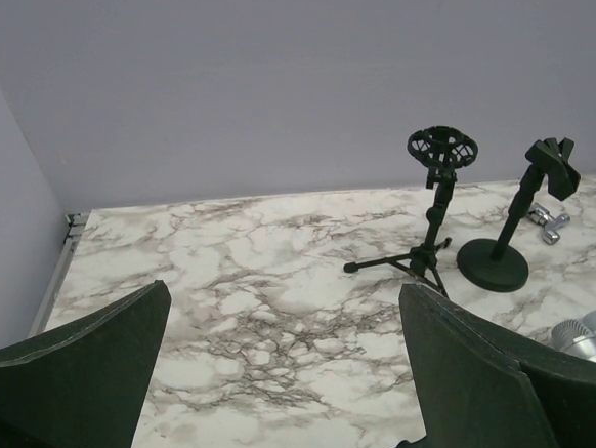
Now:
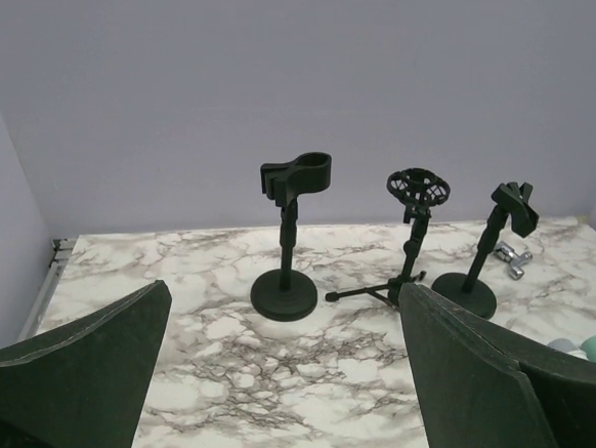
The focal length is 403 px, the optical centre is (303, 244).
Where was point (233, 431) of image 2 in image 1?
[249, 409]
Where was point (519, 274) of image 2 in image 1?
[554, 238]
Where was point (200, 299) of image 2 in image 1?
[214, 273]
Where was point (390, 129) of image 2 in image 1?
[412, 83]
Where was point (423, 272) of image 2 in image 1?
[448, 238]
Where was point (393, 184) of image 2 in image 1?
[415, 144]
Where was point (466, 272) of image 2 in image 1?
[496, 237]
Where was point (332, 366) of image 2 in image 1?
[351, 341]
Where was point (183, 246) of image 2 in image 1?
[196, 218]
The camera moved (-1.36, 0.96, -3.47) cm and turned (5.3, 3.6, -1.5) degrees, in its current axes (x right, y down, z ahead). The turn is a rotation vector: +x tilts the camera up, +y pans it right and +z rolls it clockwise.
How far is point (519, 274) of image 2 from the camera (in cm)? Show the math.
Same point in image 1: (554, 238)
Lens distortion: small
With the camera's turn undone = (554, 238) rotated by (-5.3, -3.6, 1.5) degrees = (521, 281)
Shift in y = 281 - 274 = 7 px, too small to triangulate
Estimated depth ~ 74.0 cm
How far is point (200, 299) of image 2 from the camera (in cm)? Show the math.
Same point in image 1: (214, 273)
Lens distortion: small
With the camera's turn undone = (214, 273) rotated by (-5.3, -3.6, 1.5) degrees = (185, 309)
Shift in x = 185 - 200 = -15 px
Pixels from centre = 185 - 303 = -118 px
Depth = (focal length * move right - pixels from centre * move ahead) / shift = (403 * (-1.36) - (-118) * (-3.47)) / (-15) = (-548.08 - 409.46) / (-15) = -957.54 / (-15) = 63.8 cm
